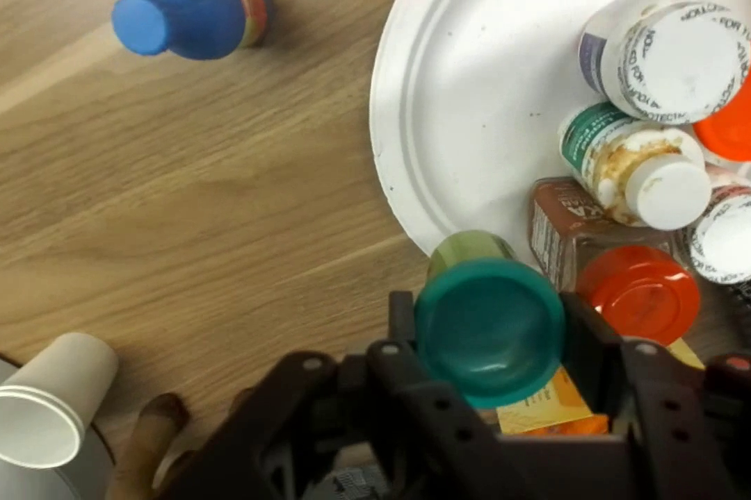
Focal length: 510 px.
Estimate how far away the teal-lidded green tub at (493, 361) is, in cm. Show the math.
Actual span ~ 4.9 cm
Opposite edges: (430, 277), (549, 379)
Span in the image = sqrt((549 - 430)**2 + (379 - 277)**2) = 157 px
Distance = focal length * actual span / span in the image = 510 * 4.9 / 157 = 15.9 cm
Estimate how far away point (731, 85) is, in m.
0.177
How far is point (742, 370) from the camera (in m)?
0.114
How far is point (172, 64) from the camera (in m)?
0.261
